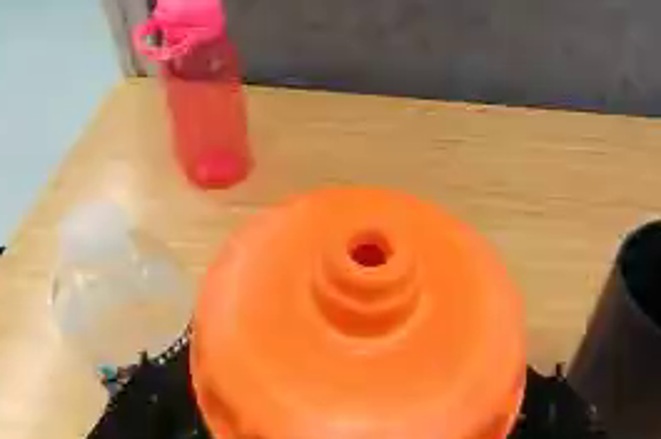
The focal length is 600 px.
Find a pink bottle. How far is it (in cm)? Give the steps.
Position in the image: (208, 113)
Opposite edges: (166, 95), (241, 76)
Span in pixels = √((241 − 166)² + (95 − 76)²) = 77 px
Actual span ≈ 6.2 cm
Distance = focal length × actual span / span in pixels = 600 × 6.2 / 77 = 48.3 cm
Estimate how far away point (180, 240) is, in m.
0.509
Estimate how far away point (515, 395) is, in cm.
11.5
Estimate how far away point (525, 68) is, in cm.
65.0
